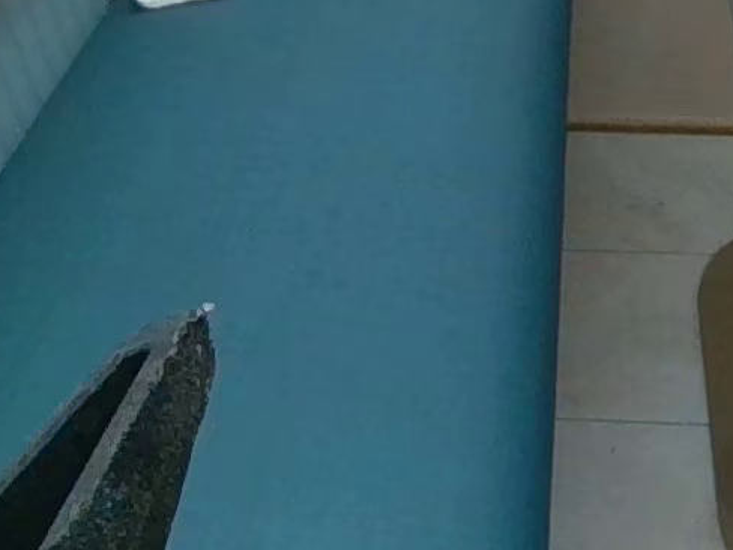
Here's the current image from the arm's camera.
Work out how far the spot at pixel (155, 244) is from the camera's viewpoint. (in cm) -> 82.9 centimetres
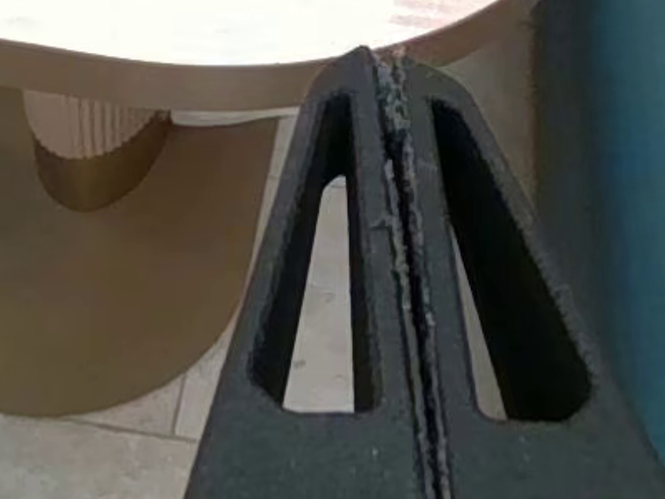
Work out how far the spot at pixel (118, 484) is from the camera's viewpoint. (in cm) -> 93.6 centimetres
